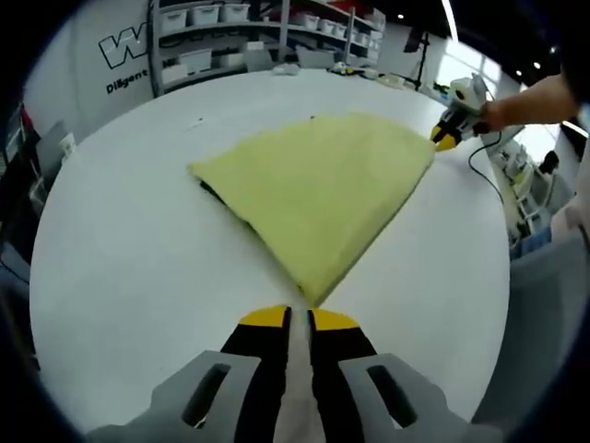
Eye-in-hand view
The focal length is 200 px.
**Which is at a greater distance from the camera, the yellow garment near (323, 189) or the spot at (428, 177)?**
The spot at (428, 177).

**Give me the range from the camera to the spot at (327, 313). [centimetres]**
About 9.9cm.

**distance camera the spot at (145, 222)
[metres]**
About 0.159m.

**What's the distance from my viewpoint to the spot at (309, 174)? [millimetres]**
About 212mm.

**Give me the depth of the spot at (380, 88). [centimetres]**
About 82.6cm.

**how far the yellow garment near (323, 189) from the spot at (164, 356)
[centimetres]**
About 20.6cm.

